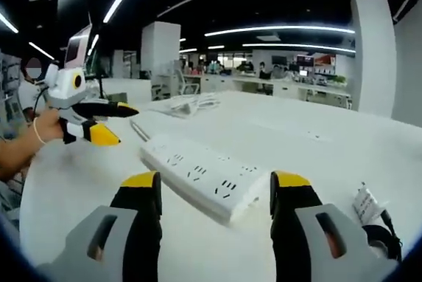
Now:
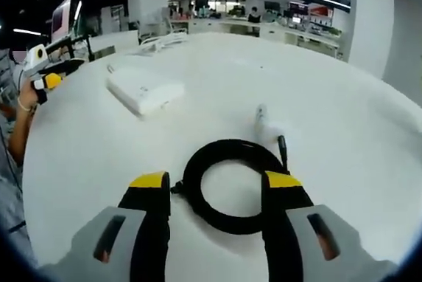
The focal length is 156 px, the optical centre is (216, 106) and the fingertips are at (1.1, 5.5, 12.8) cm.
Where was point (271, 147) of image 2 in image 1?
[376, 221]
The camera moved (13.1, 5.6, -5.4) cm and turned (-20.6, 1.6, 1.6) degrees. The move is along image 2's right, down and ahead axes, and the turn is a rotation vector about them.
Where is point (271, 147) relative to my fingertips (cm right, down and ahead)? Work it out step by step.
In image 1: (376, 221)
Lens distortion: too large to triangulate
Depth ≈ 17.0 cm
Right of the camera ≈ 6.5 cm
Down from the camera ≈ 4.8 cm
Offset = (right, down, depth) - fingertips = (6.5, 4.8, 17.0) - (1.1, 5.5, 12.8) = (5.4, -0.7, 4.2) cm
Between the fingers? no
